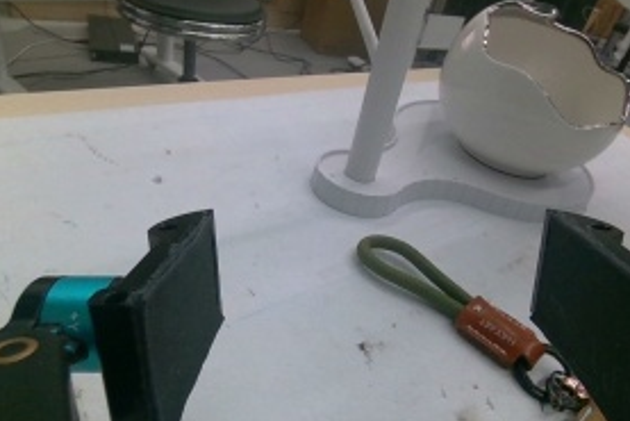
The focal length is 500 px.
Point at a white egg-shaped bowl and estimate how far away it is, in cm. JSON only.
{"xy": [537, 103], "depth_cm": 31.1}
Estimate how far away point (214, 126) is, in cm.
35.5
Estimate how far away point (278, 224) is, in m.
0.28
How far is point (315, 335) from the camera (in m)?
0.22
